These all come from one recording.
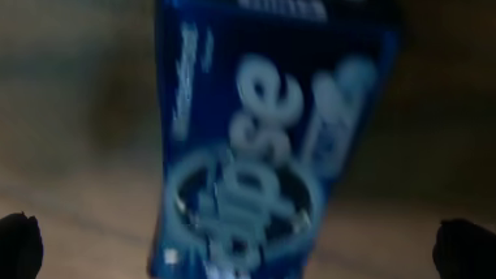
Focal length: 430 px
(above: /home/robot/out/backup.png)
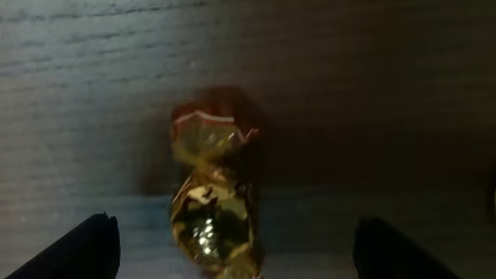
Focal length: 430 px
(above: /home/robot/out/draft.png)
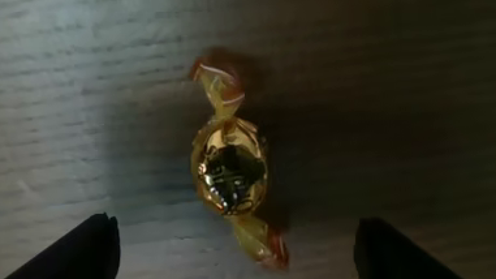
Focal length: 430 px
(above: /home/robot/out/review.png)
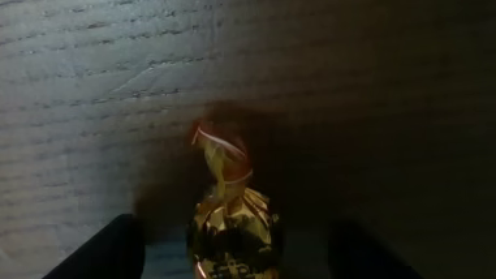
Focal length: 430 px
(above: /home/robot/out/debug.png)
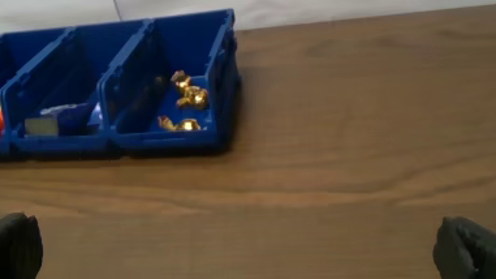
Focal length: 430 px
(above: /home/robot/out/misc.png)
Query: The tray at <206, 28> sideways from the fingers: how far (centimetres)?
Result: That's 4.8 cm left.
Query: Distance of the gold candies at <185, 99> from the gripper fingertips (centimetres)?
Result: Around 36.5 cm to the gold candies at <185, 99>.
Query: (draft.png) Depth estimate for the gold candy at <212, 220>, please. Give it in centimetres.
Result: The gold candy at <212, 220> sits about 9.6 cm away.
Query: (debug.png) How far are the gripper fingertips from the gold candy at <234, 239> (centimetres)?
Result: I'd put it at 1.7 cm.
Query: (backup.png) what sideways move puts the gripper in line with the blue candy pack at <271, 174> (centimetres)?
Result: That's 0.6 cm right.
